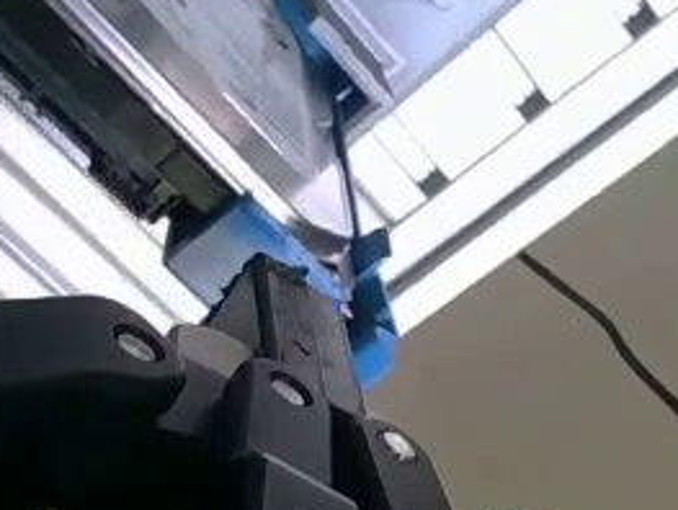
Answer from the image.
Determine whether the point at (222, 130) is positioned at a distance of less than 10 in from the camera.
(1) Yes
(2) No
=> 1
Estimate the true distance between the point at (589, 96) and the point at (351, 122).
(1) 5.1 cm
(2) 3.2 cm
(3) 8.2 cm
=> 3
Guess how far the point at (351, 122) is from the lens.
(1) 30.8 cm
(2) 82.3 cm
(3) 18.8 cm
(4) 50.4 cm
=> 1
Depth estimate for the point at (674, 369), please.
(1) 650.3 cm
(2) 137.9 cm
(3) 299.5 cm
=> 2
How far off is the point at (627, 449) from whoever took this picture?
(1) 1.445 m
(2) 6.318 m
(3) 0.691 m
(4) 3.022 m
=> 1
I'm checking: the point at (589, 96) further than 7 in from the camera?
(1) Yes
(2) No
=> 1
